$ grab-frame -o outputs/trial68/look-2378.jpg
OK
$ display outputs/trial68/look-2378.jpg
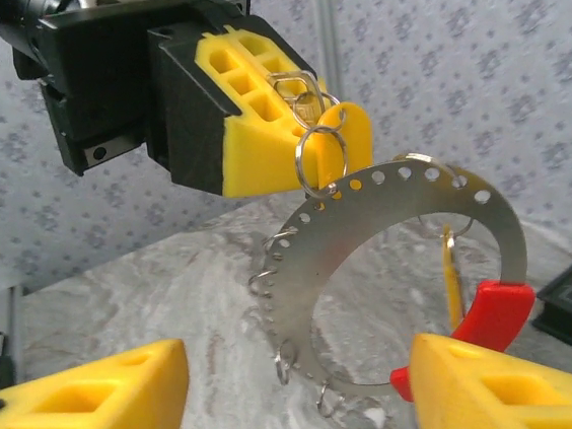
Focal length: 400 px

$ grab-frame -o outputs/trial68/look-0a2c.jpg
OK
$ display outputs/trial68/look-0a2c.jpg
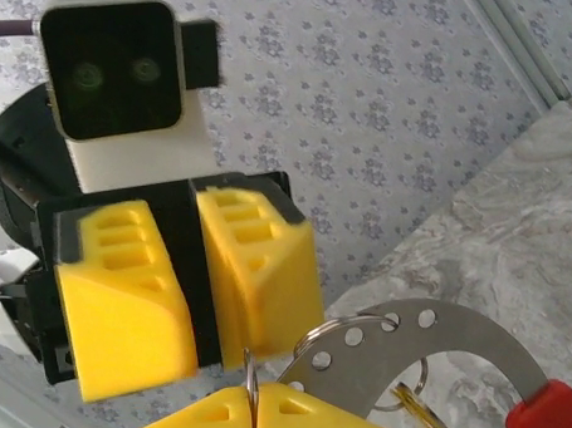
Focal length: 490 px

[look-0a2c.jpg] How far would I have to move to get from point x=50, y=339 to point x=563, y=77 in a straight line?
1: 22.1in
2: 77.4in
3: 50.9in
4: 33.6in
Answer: 4
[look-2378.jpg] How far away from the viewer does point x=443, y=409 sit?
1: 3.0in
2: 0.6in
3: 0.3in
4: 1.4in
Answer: 1
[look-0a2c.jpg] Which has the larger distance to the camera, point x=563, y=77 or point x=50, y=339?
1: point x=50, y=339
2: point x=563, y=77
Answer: 2
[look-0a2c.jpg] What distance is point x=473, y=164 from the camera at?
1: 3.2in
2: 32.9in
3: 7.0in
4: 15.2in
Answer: 2
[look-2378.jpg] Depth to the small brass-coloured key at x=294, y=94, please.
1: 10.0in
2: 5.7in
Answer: 2
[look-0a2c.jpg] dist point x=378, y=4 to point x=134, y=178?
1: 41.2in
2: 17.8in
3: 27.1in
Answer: 3
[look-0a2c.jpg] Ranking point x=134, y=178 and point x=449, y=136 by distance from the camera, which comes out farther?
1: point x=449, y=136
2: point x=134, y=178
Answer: 1
